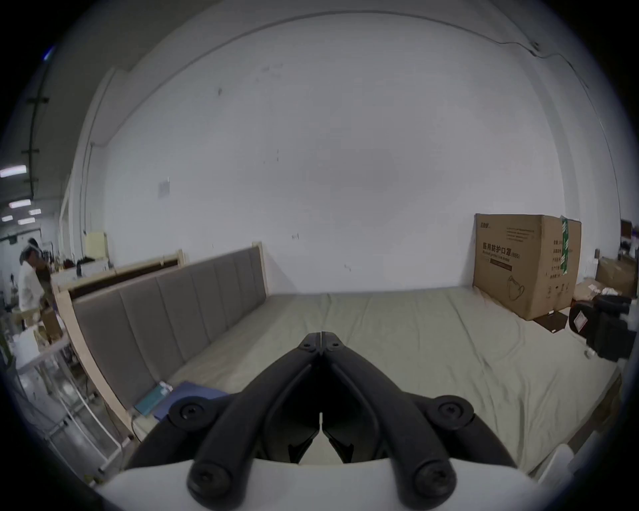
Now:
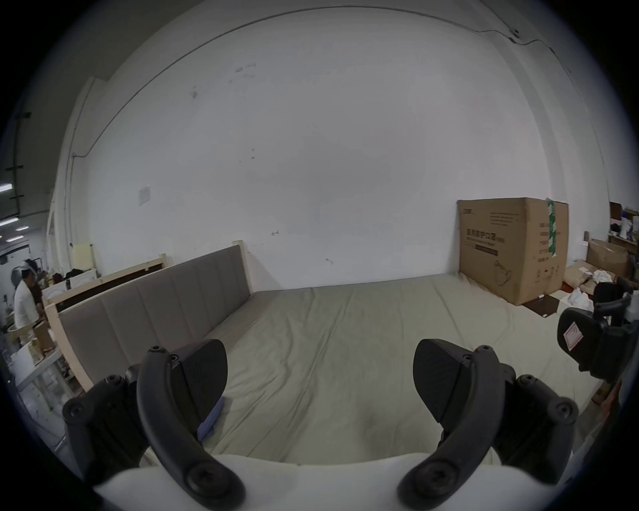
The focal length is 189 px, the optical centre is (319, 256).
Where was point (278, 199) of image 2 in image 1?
[300, 204]
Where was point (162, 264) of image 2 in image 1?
[178, 260]
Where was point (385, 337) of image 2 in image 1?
[402, 346]
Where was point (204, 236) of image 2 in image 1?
[223, 235]
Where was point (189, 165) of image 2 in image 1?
[210, 164]
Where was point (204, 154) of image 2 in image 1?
[226, 154]
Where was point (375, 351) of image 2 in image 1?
[392, 359]
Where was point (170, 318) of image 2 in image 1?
[188, 315]
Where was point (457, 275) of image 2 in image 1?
[471, 288]
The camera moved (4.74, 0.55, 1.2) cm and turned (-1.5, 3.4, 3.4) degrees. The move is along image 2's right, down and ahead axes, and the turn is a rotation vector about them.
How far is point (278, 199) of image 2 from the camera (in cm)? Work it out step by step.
Same point in image 1: (300, 204)
Lens distortion: small
With the camera's turn undone = (300, 204) rotated by (1.5, -3.4, -3.4) degrees = (285, 200)
Parallax in x = 285 - 278 = 7 px, too small to triangulate
Depth ~ 117.1 cm
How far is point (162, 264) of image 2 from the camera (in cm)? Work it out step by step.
Same point in image 1: (178, 260)
Lens distortion: too large to triangulate
Depth ~ 129.8 cm
